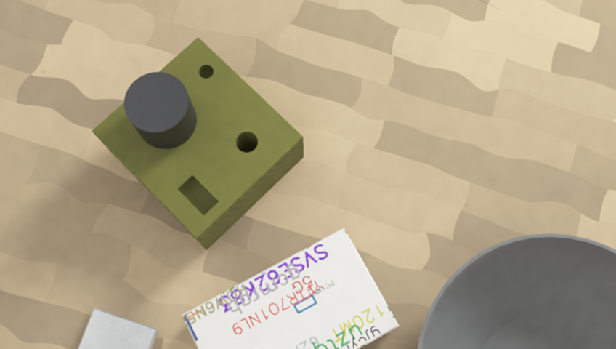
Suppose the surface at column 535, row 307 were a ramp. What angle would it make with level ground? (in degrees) 31°
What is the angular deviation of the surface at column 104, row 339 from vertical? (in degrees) 90°
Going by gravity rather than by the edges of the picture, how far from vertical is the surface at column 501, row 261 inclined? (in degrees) 35°
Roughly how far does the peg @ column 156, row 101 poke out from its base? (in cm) 2.8 centimeters
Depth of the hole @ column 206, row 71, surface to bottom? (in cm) 0.8 centimeters
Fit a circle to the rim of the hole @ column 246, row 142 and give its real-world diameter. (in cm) 1.2 centimeters
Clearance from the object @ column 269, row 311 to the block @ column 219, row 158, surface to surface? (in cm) 3.1 centimeters
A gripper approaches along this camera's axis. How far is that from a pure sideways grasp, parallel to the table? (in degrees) 75°
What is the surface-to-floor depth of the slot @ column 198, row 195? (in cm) 0.7 centimeters
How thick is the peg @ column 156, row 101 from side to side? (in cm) 3.3 centimeters
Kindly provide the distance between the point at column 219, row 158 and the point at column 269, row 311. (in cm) 8.6 centimeters
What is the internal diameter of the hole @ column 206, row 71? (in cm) 0.8 centimeters
